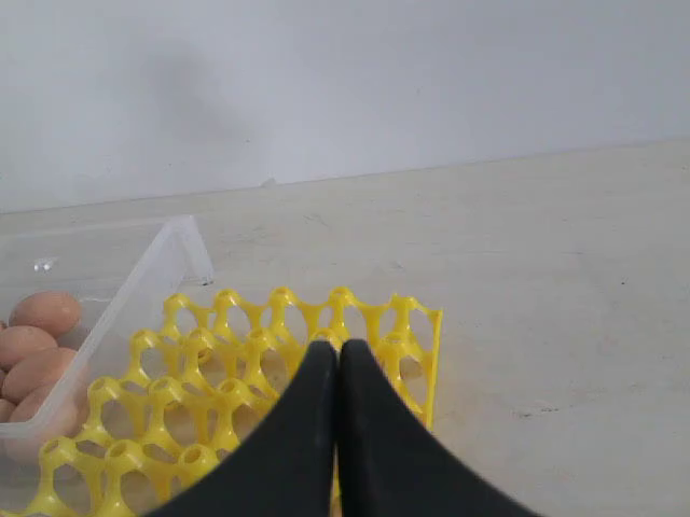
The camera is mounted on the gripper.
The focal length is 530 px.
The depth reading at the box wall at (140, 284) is four hundred thirty-six millimetres.
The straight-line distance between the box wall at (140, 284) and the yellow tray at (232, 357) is one hundred three millimetres.
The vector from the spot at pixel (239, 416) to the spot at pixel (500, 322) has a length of two hundred six millimetres.
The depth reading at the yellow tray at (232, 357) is four hundred millimetres.
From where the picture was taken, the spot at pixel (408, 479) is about sixty-seven millimetres away.
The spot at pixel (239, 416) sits three hundred fifty-nine millimetres from the camera.
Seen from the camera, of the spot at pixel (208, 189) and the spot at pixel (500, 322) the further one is the spot at pixel (208, 189).
